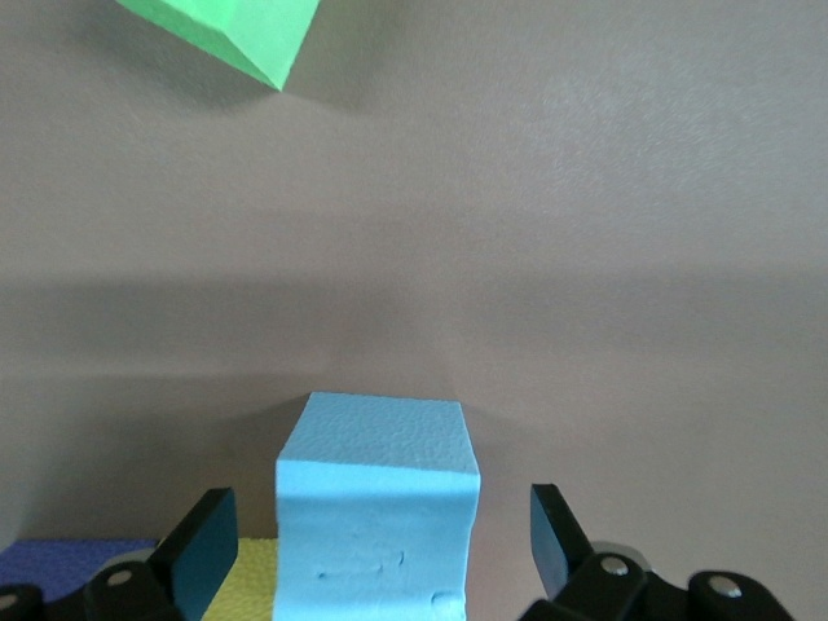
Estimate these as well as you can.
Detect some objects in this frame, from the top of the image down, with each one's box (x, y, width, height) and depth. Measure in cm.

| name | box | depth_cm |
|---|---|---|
| blue foam block | [274, 393, 206, 228] | 13.7 |
| yellow foam block | [203, 538, 74, 83] | 19.1 |
| blue foam block | [0, 539, 157, 64] | 19.8 |

